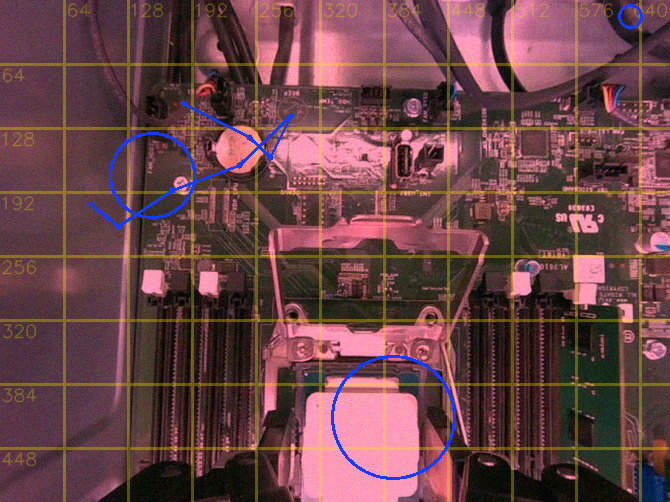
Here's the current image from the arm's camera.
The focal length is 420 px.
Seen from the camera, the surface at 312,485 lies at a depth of 15.2 cm.
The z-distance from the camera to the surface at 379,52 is 19.2 cm.
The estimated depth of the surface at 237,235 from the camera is 16.9 cm.
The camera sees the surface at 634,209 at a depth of 17.3 cm.
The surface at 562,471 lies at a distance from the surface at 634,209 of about 12.6 cm.
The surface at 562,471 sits 9.9 cm from the camera.
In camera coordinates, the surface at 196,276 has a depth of 16.8 cm.
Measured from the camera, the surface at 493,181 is 17.3 cm away.
